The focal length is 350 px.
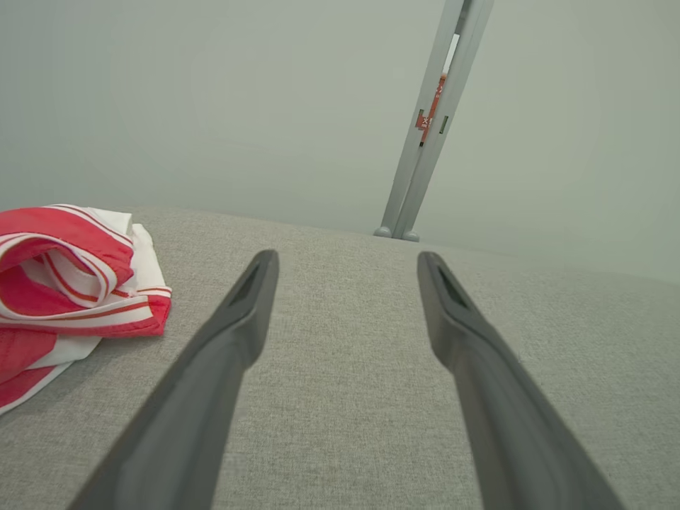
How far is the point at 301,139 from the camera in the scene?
0.665 metres

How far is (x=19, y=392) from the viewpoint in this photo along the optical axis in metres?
0.190

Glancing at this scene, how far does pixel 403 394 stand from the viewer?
0.250 meters

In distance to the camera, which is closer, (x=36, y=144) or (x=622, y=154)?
(x=36, y=144)

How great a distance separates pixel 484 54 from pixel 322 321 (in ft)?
1.941

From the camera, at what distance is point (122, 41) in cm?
55.4

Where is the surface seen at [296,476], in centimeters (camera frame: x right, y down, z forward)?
(-2.4, 12.4, 19.5)

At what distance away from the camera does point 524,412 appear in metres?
0.060

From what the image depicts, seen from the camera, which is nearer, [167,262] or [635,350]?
[167,262]

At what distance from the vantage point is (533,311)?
1.231ft

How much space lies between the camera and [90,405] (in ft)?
0.660

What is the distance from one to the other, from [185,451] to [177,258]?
1.005ft

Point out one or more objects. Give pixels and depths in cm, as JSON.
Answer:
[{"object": "garment", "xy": [11, 284], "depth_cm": 17.7}]

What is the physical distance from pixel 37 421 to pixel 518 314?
0.400m

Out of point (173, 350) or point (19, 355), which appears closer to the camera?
point (19, 355)

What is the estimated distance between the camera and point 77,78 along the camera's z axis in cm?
57.7

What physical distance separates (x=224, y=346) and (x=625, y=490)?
29.7 cm

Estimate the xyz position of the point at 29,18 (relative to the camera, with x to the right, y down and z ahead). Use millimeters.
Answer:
(-511, -390, 522)
